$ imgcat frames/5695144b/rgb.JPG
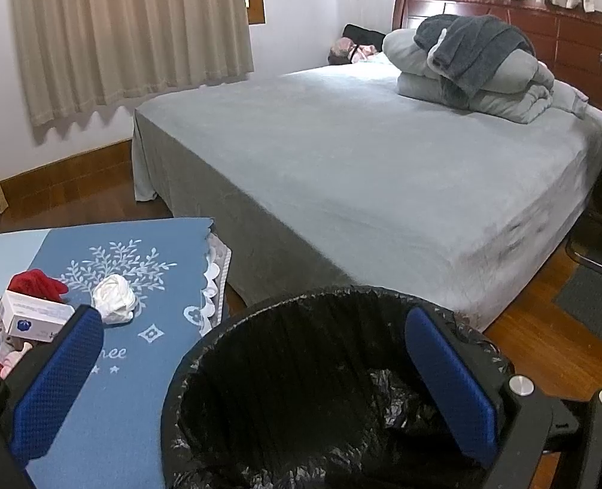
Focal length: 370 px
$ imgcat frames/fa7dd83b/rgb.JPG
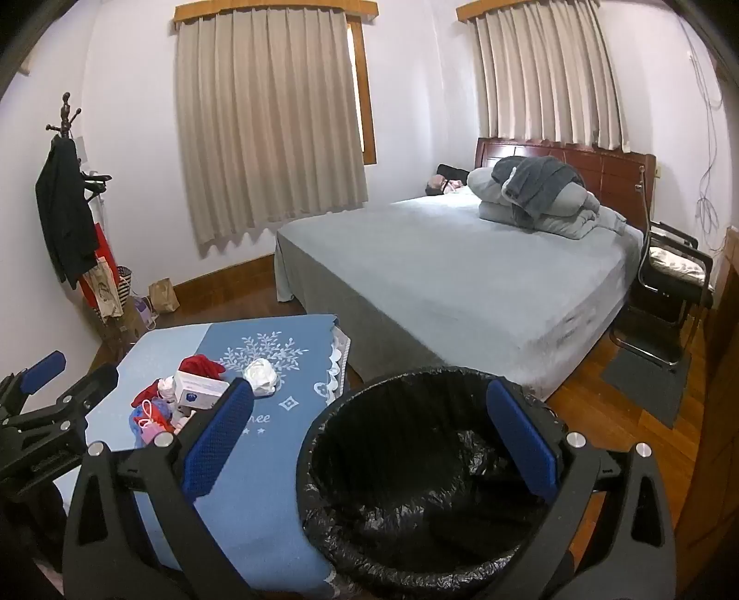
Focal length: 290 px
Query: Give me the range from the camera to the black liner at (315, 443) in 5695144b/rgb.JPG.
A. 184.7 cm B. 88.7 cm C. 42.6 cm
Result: C.
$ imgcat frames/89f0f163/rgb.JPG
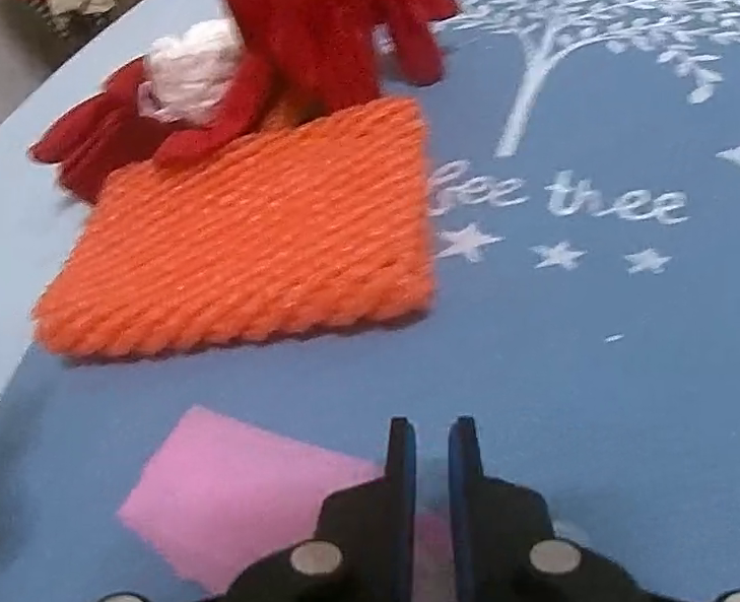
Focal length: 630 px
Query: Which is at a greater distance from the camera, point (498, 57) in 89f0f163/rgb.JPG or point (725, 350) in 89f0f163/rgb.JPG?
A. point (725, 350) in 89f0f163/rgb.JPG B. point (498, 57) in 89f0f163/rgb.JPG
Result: B.
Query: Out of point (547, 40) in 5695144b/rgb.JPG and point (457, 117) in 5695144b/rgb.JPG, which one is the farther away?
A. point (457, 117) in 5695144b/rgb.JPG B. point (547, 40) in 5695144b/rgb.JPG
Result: B.
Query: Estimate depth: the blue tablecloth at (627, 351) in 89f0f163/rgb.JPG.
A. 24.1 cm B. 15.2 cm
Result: B.
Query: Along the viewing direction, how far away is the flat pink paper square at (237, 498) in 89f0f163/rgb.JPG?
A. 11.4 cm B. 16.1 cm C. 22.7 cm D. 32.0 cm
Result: B.
